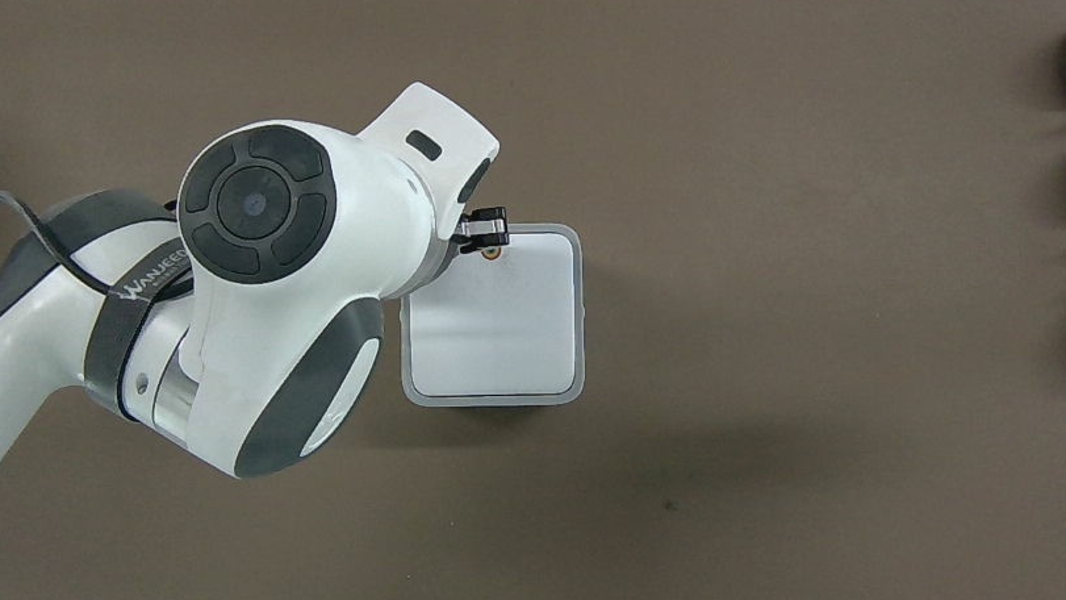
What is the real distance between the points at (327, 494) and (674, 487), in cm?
32.4
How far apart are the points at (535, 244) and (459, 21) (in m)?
0.284
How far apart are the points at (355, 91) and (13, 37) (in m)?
0.341
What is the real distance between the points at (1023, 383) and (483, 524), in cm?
52.3
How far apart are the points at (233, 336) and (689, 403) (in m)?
0.543
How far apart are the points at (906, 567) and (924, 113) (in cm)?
43.0
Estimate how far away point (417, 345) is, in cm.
73.0
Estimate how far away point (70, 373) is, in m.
0.444
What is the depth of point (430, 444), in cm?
84.2
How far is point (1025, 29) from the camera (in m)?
0.883
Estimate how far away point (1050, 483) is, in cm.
84.0
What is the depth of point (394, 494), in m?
0.841
